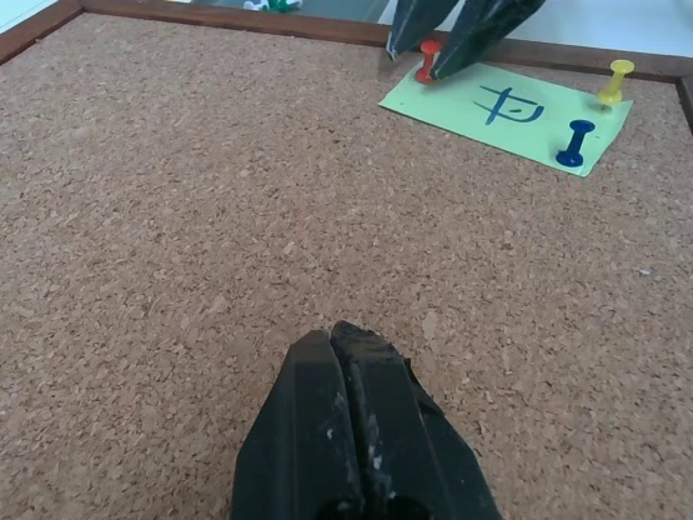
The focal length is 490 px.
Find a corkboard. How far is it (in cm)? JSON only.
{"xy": [142, 249], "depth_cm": 12.8}
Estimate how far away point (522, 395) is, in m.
0.10
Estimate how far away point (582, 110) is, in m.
0.17
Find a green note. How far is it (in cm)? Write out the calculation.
Location: (507, 113)
Opposite edges: (394, 86), (612, 139)
Size in pixels = sqrt((612 - 394)^2 + (139 - 86)^2) = 224 px
Physical size ≈ 7.6 cm
Distance from the camera = focal length * physical size / size in pixels = 490 * 7.6 / 224 = 16.6 cm
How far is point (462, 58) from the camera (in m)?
0.17
